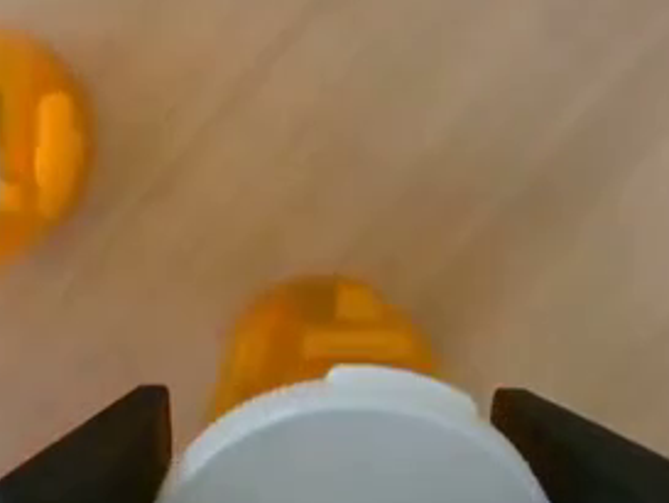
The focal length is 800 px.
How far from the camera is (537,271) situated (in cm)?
14.6

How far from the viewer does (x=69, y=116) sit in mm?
128

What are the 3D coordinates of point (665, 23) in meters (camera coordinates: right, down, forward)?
(0.055, -0.038, 0.139)

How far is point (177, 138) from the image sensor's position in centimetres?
13.7

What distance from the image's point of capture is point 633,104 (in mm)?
141

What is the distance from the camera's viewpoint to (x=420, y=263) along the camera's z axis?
14.5 centimetres

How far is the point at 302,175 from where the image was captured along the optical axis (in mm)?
140

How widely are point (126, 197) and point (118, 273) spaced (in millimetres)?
14

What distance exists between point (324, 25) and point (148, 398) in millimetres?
70

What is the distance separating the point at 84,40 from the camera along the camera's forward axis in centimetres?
13.3

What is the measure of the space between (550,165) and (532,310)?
0.086ft

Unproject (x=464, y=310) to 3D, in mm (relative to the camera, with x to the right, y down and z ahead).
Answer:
(23, 11, 147)

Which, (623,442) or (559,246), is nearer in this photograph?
(623,442)

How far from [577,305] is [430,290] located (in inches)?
1.06

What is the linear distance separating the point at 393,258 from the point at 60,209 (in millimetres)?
59

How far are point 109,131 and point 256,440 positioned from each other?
0.08 m

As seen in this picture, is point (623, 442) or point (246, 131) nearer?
point (623, 442)

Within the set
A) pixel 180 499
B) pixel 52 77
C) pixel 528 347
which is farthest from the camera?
pixel 528 347

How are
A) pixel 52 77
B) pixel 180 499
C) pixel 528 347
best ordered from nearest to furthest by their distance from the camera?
pixel 180 499 → pixel 52 77 → pixel 528 347

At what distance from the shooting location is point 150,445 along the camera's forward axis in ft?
0.29

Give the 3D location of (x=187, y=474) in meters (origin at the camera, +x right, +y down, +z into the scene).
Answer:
(-0.014, 0.021, 0.075)

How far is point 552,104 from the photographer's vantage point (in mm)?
140
